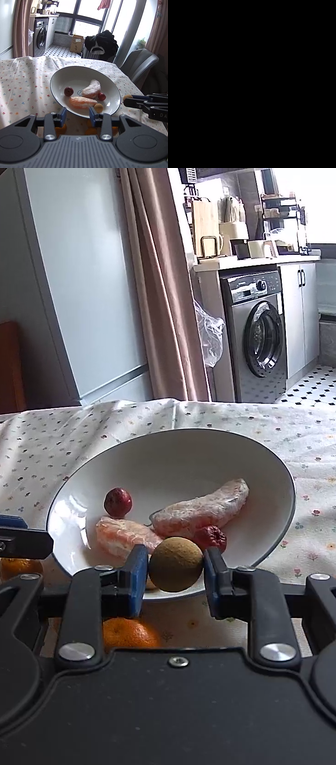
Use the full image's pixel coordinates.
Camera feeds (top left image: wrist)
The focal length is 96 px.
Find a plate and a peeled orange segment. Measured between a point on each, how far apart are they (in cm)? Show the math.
Plate: pixel (117, 90), depth ≈ 28.9 cm
Peeled orange segment: pixel (82, 103), depth ≈ 23.4 cm
Difference in the image plane ≈ 11.6 cm
Depth difference = 28.9 − 23.4 = 5.5 cm
Total distance = √(difference in the image plane² + depth difference²) = √(11.6² + 5.5²) = 12.8 cm
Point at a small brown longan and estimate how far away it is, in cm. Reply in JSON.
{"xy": [98, 108], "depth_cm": 23.2}
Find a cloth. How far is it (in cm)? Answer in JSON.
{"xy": [8, 90], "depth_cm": 22.9}
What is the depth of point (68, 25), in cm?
235.5
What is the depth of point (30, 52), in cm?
139.9
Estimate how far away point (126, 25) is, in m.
1.084
